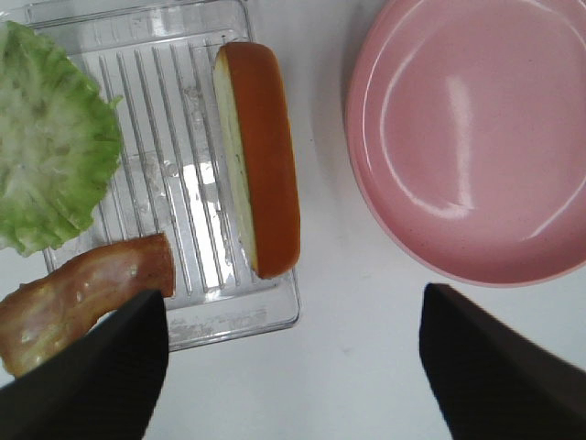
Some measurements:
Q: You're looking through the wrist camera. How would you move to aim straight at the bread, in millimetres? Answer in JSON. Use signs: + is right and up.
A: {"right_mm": -10, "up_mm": 30}
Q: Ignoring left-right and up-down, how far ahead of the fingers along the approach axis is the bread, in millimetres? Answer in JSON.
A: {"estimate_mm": 54}
